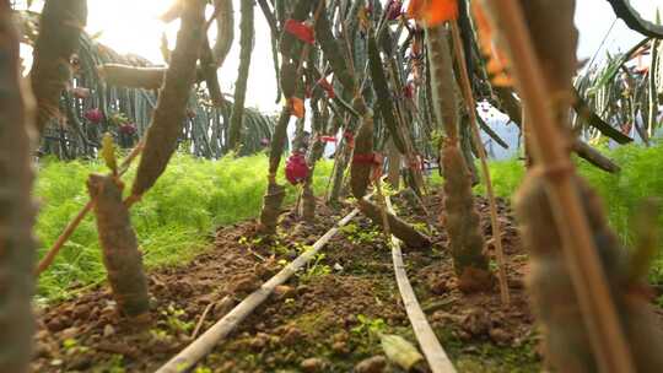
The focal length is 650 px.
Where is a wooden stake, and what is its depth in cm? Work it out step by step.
Location: (483, 160)
Opposite edges: (453, 20), (507, 304)
Span in the image = √((507 − 453)² + (304 − 20)²) = 289 px
Real span ≈ 60.0 cm
Distance = focal length × real span ÷ span in the image = 650 × 60.0 ÷ 289 = 134.9 cm
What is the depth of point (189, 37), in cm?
132.6
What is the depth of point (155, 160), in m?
1.31
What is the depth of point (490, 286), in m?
1.52
